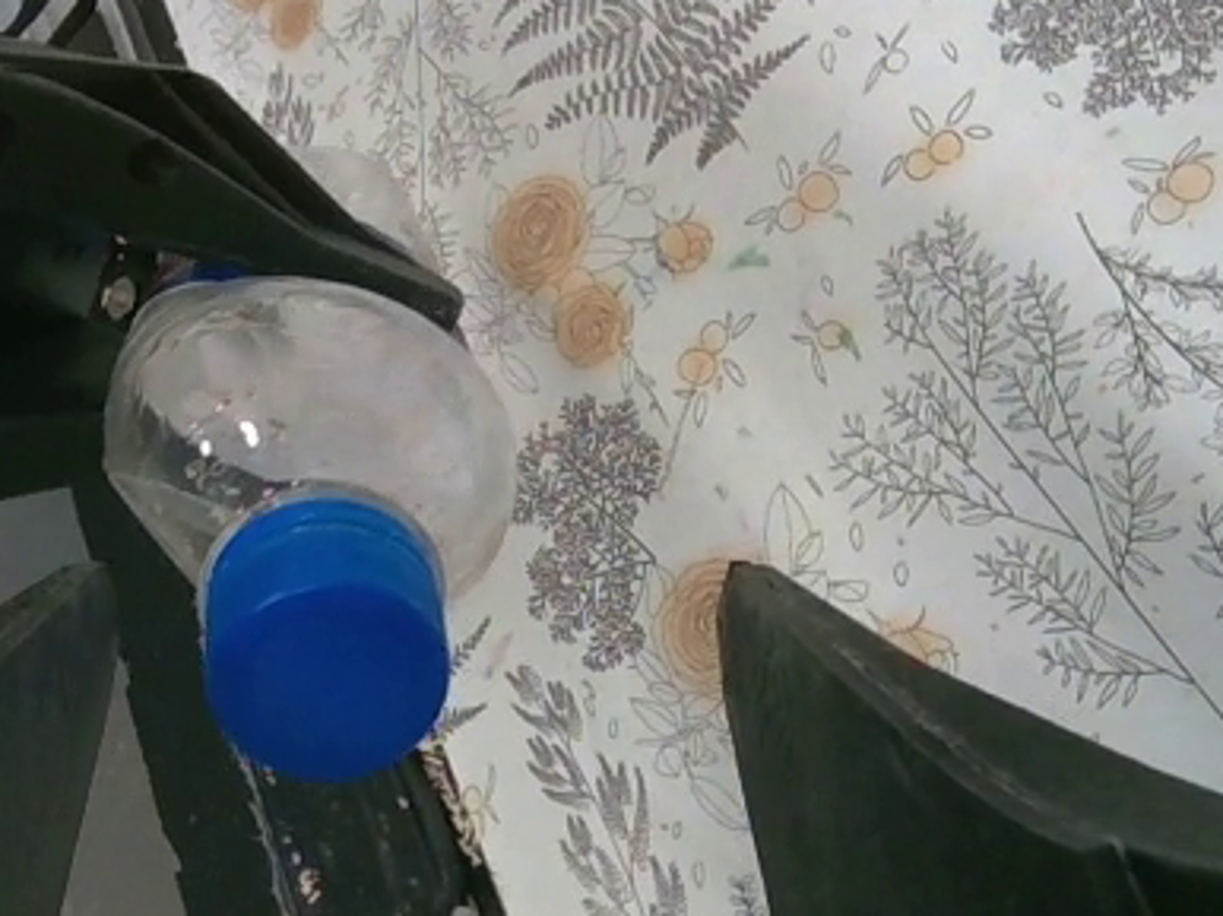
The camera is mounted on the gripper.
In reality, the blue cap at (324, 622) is 3cm wide.
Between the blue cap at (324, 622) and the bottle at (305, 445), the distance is 4cm.
